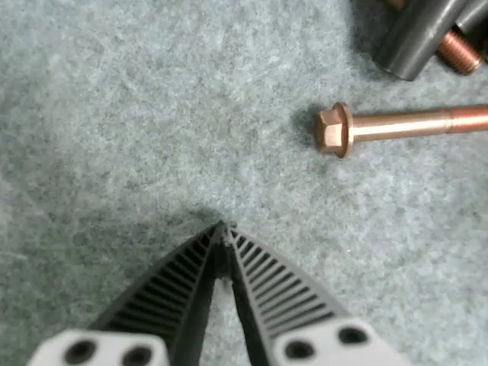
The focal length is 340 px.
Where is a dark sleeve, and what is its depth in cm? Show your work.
Position in the image: (415, 34)
Edges: (399, 15), (438, 43)
Apparent size = √((438 - 399)² + (43 - 15)²) = 48 px
Actual size ≈ 1.6 cm
Distance from the camera = focal length × actual size / apparent size = 340 × 1.6 / 48 = 11.3 cm
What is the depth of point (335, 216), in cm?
13.0
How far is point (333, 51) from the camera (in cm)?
13.3
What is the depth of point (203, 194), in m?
0.133
